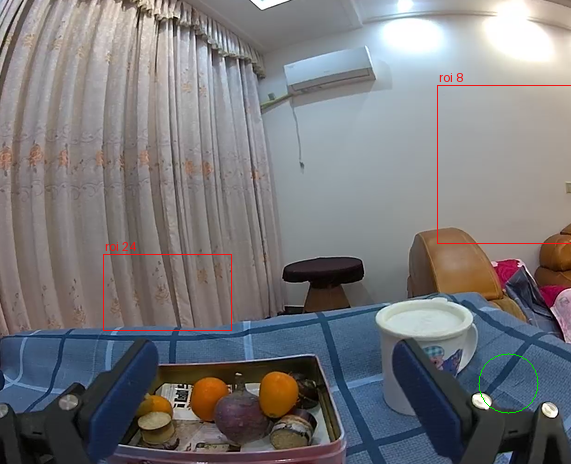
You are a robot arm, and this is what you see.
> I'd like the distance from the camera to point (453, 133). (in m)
It's 1.97 m away.
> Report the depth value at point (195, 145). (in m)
Maybe 1.74 m.
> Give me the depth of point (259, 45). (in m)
2.46 m.
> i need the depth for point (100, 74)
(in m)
1.07 m, roughly.
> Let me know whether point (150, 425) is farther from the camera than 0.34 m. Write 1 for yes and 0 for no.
0
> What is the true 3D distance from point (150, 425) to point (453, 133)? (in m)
approx 2.55 m
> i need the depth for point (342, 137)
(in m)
Looks like 2.40 m.
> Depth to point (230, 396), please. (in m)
The camera is 0.22 m from point (230, 396).
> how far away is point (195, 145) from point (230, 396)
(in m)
I get 1.77 m.
